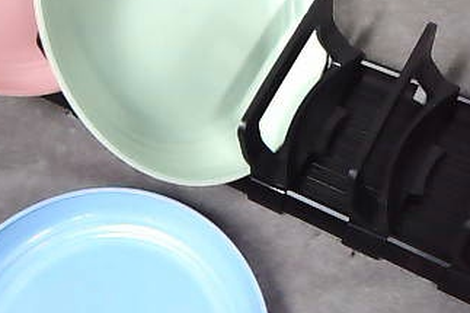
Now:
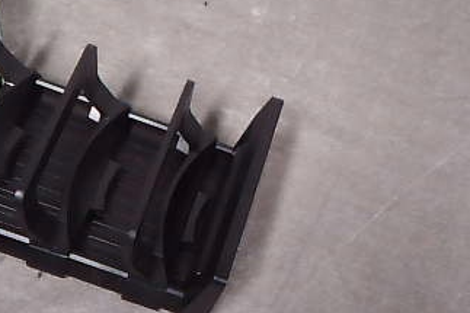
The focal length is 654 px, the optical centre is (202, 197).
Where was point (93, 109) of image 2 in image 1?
[420, 91]
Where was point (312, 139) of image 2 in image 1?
out of view
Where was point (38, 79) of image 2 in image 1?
[363, 59]
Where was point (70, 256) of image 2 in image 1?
[388, 239]
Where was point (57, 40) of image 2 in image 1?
[381, 20]
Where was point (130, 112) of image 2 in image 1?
[458, 95]
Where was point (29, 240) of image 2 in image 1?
[349, 219]
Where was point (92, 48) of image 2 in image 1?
[431, 27]
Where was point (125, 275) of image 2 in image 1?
[447, 266]
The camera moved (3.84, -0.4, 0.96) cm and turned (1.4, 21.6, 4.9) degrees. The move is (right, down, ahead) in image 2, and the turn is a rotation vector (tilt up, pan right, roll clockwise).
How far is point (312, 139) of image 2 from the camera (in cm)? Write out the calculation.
In image 1: out of view, so can't triangulate
Depth ~ 45.6 cm
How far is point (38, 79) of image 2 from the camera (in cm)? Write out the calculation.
In image 1: (363, 59)
Lens distortion: small
Corrected for the turn = (363, 59) rotated by (-1.4, -21.6, -4.9) degrees = (101, 76)
Shift in x = 101 - 38 = 63 px
Pixels from centre = 101 - 202 = -101 px
Depth = (focal length * move right - pixels from centre * move ahead) / shift = (654 * 3.84 - (-101) * 0.96) / 63 = (2511.36 - (-96.96)) / 63 = 2608.32 / 63 = 41.4 cm
